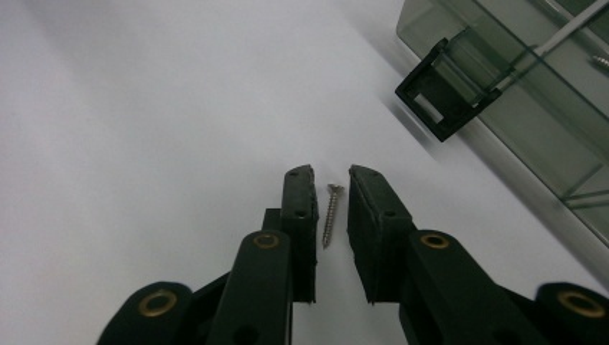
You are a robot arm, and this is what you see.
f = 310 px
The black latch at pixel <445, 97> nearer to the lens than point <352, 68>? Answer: yes
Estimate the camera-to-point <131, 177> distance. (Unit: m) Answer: roughly 0.130 m
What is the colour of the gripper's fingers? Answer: Black or very dark grey
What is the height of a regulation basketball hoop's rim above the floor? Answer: Ten feet (about 3.05 metres)
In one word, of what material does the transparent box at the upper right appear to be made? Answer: Plastic
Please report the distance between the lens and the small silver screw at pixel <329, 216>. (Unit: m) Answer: roughly 0.120 m
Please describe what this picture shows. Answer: The picture shows two dark gripper fingers on either side of a small screw lying on a pale surface, with part of a transparent box that has a black latch at the upper right.
